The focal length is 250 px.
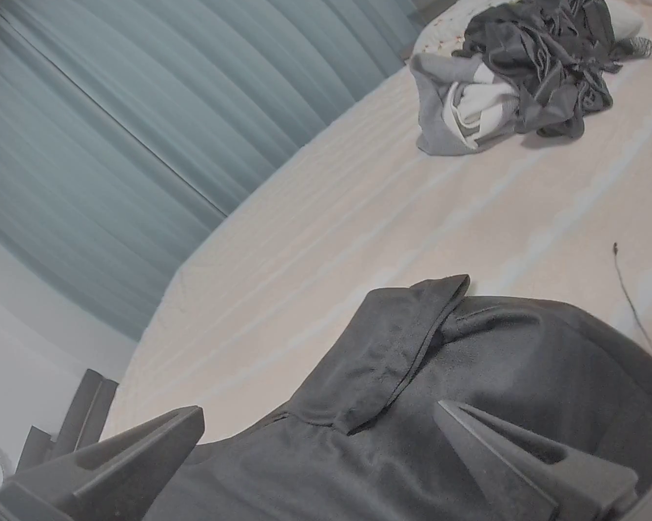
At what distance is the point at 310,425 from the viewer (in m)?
0.166

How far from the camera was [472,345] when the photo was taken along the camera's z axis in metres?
0.128

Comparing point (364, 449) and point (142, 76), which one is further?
point (142, 76)

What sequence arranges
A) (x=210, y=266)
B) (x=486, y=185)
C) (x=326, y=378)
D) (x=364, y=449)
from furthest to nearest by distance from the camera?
(x=210, y=266), (x=486, y=185), (x=326, y=378), (x=364, y=449)

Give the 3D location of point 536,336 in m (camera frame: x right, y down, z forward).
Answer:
(0.113, 0.038, 0.108)

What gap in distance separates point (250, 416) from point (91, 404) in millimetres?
2267

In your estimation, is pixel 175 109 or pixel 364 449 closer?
pixel 364 449

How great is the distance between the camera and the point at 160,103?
107.3 centimetres

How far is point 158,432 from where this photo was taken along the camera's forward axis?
58 mm

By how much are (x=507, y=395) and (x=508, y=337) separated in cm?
3.2

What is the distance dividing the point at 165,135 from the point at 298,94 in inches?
29.89

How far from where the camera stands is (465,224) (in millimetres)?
210

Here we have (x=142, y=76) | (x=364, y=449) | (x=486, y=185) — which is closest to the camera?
(x=364, y=449)

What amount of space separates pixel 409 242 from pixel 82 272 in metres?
2.362

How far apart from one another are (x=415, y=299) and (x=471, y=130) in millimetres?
218

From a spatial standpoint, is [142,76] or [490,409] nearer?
[490,409]

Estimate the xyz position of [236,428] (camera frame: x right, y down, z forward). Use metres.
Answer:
(-0.094, 0.176, 0.222)

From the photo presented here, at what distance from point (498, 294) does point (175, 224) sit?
172.8 cm

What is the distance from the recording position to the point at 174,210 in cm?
141.8

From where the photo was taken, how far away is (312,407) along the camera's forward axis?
176 mm

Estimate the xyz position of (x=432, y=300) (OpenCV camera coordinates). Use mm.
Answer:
(70, 26, 158)

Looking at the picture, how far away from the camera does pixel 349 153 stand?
0.555 meters

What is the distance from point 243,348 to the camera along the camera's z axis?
31.5cm
